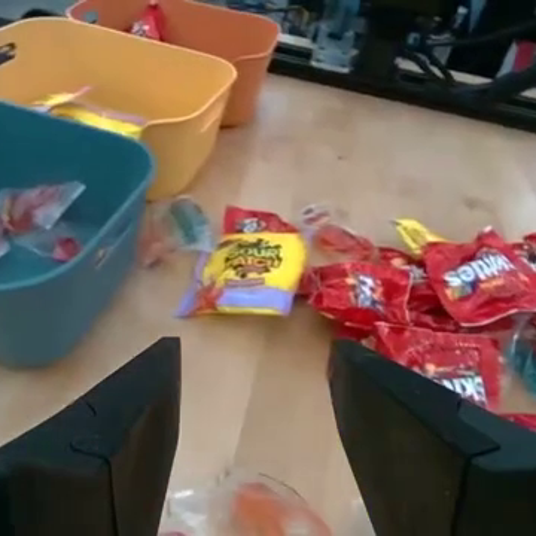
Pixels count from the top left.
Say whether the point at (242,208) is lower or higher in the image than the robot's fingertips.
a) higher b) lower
a
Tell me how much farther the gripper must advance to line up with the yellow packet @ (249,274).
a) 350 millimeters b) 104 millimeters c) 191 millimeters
c
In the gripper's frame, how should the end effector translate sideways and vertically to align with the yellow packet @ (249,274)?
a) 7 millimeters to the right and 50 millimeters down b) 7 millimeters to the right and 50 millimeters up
a
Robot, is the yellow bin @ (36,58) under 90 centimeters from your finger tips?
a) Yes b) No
a
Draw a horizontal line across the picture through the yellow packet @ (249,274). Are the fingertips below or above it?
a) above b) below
b
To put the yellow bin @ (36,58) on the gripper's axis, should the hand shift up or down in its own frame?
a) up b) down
a
